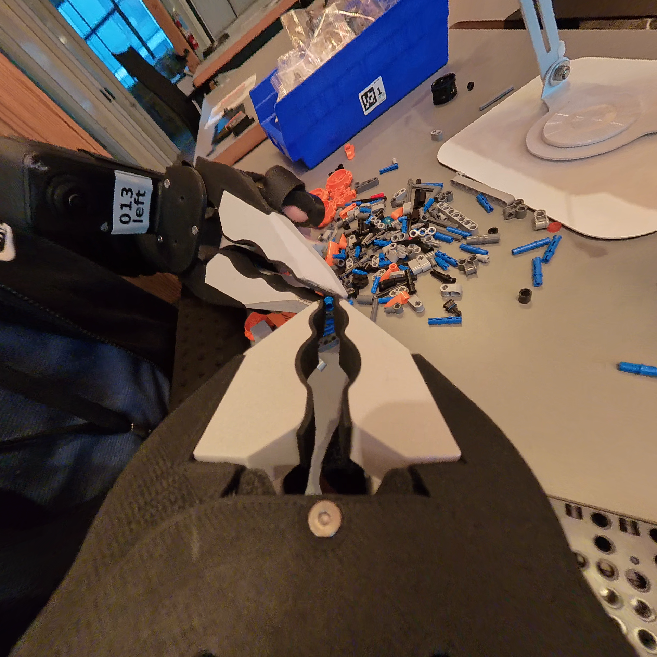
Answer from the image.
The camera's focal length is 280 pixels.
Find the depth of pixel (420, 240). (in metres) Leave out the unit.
0.258
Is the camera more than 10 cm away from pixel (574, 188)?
yes
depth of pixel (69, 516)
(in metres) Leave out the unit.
0.200
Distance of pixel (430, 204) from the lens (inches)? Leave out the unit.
10.9
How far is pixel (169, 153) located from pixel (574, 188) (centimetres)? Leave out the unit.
593.7
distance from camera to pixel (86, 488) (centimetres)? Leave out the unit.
21.2
